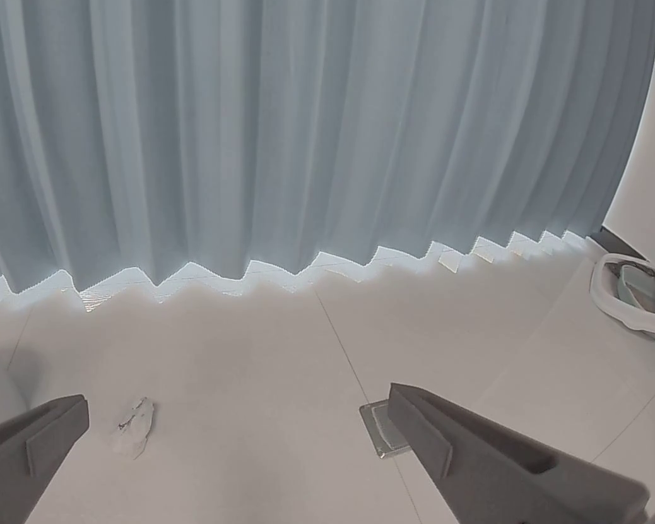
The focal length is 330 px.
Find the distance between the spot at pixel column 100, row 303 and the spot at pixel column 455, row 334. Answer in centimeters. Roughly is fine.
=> 95 cm
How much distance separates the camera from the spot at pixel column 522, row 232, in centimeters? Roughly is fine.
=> 123 cm
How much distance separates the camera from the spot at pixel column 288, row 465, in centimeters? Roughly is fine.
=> 53 cm
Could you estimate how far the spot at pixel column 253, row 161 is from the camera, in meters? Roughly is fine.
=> 0.72 m
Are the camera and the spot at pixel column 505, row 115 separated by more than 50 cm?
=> yes
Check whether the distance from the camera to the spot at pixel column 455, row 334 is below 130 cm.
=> yes
